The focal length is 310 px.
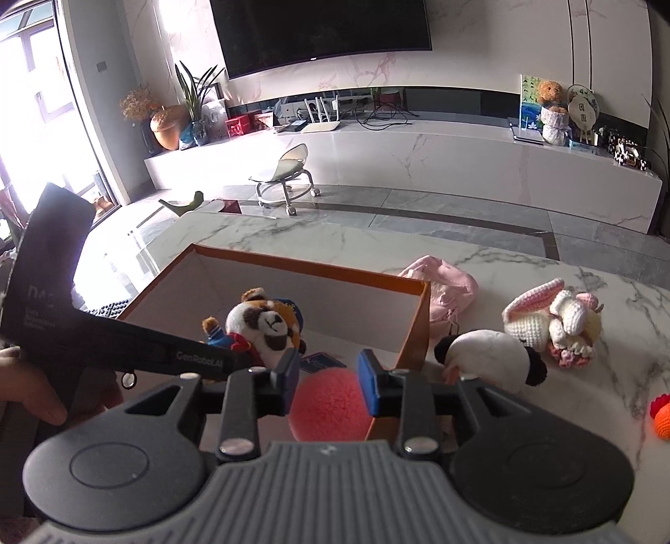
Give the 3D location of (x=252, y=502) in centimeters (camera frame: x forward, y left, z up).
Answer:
(4.2, 1.3, -3.7)

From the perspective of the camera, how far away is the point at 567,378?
0.265 m

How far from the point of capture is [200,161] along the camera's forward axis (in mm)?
1907

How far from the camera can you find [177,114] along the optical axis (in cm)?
186.4

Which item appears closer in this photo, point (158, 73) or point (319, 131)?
point (319, 131)

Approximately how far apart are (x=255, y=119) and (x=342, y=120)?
0.647 metres

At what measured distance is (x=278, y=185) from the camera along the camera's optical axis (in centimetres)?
163.4

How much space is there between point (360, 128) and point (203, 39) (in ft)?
4.354

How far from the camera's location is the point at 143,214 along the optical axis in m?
2.021

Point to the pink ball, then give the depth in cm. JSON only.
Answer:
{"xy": [329, 412], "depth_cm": 22.9}

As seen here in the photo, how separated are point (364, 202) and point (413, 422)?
57.94 inches

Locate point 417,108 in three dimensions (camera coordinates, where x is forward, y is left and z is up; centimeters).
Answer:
(144.3, -46.1, 92.4)

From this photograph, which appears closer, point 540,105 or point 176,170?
point 540,105

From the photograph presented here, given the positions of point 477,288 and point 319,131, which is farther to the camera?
point 319,131

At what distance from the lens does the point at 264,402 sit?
0.093 m

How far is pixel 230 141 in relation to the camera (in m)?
1.768

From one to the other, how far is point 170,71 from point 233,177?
1126 millimetres

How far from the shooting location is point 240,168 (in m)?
1.810
